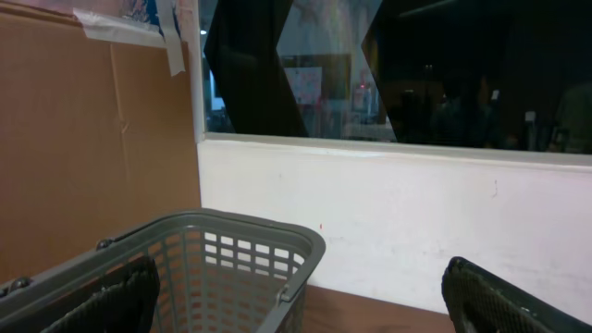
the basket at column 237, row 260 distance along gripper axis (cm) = 31.9
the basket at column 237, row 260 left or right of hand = left
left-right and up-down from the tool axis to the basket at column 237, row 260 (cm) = 10.4 left and 29.7 down
